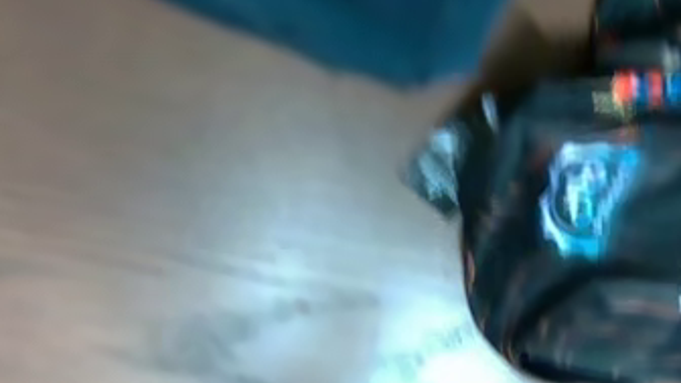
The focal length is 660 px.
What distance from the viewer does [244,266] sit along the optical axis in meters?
0.288

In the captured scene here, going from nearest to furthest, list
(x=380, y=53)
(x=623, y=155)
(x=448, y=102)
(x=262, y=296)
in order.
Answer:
(x=380, y=53)
(x=623, y=155)
(x=448, y=102)
(x=262, y=296)

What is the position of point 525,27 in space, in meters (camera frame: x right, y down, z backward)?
(0.073, -0.064, -0.256)

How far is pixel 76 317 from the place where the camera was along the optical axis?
0.978 ft

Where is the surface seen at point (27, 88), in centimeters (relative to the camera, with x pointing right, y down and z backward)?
(-11.8, -3.9, -27.5)

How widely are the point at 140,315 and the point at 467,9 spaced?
0.622 ft

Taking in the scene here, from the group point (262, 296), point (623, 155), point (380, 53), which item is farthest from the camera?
point (262, 296)

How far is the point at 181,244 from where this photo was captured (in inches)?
11.29

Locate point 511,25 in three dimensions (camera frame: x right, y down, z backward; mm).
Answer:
(67, -65, -256)

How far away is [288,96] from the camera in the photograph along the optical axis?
0.269 m

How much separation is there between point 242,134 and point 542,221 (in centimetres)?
12.4

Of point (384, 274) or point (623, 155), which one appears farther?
point (384, 274)

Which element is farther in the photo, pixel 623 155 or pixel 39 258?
pixel 39 258

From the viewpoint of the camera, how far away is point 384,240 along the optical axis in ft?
0.921

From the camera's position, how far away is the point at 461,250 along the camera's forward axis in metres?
0.279

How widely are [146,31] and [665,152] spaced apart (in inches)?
7.98

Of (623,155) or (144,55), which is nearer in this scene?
(623,155)

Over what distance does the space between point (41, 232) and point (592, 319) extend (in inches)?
8.98

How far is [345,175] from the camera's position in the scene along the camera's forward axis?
0.903 ft

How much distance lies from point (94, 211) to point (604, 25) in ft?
0.718

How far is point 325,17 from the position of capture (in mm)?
201

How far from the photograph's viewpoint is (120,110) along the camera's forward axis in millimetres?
275

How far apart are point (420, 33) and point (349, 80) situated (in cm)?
6.7
